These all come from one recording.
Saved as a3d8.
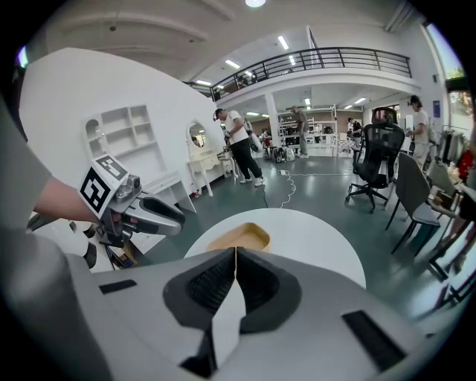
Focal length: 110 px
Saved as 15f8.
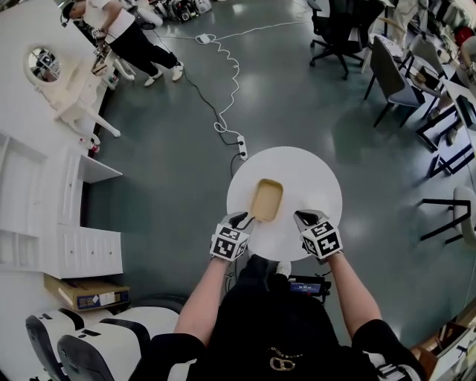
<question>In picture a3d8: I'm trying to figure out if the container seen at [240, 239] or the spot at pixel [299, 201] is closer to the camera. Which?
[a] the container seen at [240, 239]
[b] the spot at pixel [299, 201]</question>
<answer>[a] the container seen at [240, 239]</answer>
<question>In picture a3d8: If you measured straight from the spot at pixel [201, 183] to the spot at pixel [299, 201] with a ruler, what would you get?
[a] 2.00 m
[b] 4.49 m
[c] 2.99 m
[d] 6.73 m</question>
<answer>[a] 2.00 m</answer>
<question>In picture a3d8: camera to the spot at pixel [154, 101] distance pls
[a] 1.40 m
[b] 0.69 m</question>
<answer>[a] 1.40 m</answer>
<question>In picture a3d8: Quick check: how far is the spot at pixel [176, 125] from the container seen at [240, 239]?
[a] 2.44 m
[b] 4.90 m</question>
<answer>[a] 2.44 m</answer>
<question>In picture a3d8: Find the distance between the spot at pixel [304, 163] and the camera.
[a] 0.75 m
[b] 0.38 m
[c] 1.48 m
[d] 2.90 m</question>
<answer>[d] 2.90 m</answer>
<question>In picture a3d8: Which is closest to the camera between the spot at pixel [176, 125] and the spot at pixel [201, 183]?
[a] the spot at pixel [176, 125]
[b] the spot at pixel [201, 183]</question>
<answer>[a] the spot at pixel [176, 125]</answer>
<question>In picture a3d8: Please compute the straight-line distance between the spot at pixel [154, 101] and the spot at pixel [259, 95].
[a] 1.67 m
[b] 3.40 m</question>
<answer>[b] 3.40 m</answer>
